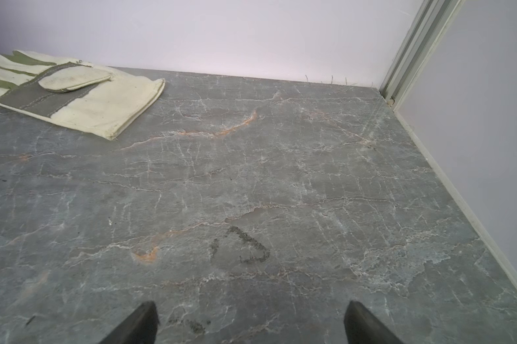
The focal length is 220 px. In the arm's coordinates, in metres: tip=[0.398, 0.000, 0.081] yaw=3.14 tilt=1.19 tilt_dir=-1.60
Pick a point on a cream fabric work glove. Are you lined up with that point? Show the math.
Cream fabric work glove: at (82, 95)
Where the gripper would land if it went straight down: (243, 343)
Offset right in the image ≈ -0.219 m
Offset up in the image ≈ 0.262 m
Image right, in the arm's axes = (cos(yaw), sin(yaw)) = (cos(3.14), sin(3.14)) = (-1.000, 0.002)
Image up, in the arm's axes = (-sin(yaw), cos(yaw)) = (-0.002, -1.000)
Move = offset right * image right + offset up * image up = -0.219 * (-1.000, 0.002) + 0.262 * (-0.002, -1.000) = (0.218, -0.262) m
New position = tip + move = (0.398, 0.000) + (0.218, -0.262) = (0.616, -0.262) m
Length of the move = sqrt(0.218^2 + (-0.262)^2) = 0.341 m
Lined up (within 0.02 m)? 0.341 >= 0.02, so no
